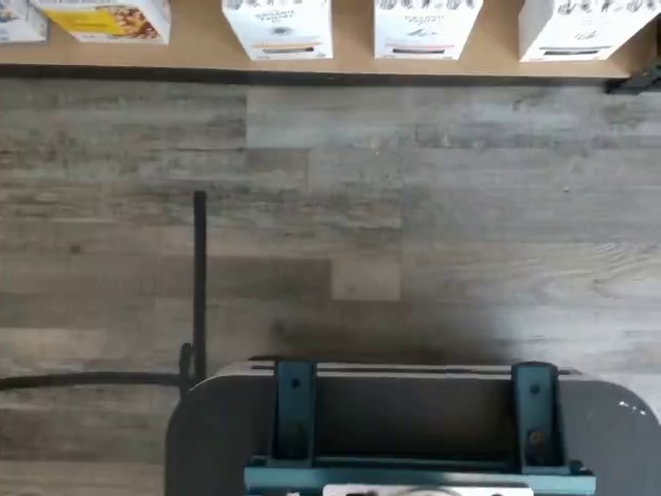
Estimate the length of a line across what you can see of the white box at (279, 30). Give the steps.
Real span ≈ 12.2 cm
Edges: (233, 30), (331, 30)
Span in pixels = 331 - 233 = 98 px
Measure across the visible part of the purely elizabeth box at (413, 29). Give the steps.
Real span ≈ 12.1 cm
Edges: (374, 29), (472, 29)
Span in pixels = 472 - 374 = 98 px
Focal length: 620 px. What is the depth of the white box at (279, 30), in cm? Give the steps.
Distance = focal length × real span / span in pixels = 620 × 12.2 / 98 = 77.2 cm
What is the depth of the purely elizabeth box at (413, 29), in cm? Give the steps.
Distance = focal length × real span / span in pixels = 620 × 12.1 / 98 = 76.6 cm
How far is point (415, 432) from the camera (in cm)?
63.9
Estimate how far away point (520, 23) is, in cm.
87.5
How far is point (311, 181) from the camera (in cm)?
97.1
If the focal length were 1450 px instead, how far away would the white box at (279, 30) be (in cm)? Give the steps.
Distance = focal length × real span / span in pixels = 1450 × 12.2 / 98 = 180.5 cm
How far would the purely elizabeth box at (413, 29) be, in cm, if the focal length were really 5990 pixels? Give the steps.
Distance = focal length × real span / span in pixels = 5990 × 12.1 / 98 = 739.6 cm
